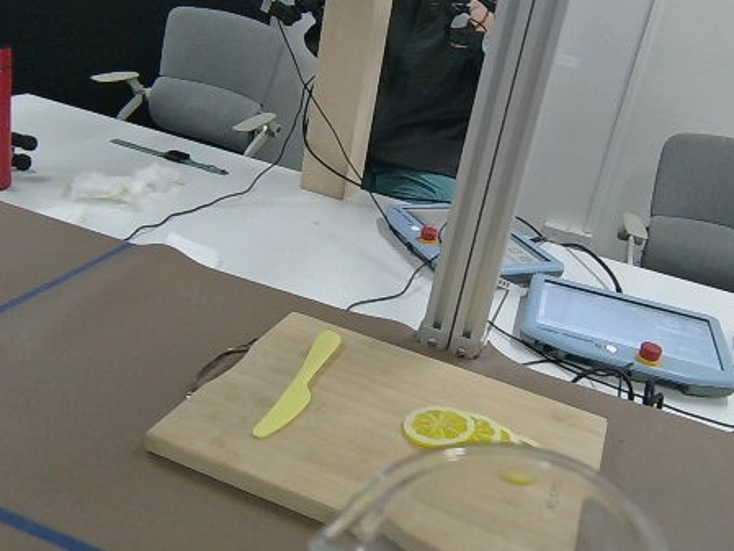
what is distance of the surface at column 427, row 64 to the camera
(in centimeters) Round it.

~160 cm

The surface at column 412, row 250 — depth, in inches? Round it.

~50 in

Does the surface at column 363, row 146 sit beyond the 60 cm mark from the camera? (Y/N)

Y

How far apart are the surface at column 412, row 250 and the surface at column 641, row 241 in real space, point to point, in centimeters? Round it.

~104 cm

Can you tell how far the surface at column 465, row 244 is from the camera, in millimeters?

~730 mm

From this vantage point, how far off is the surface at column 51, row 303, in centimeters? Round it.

~76 cm

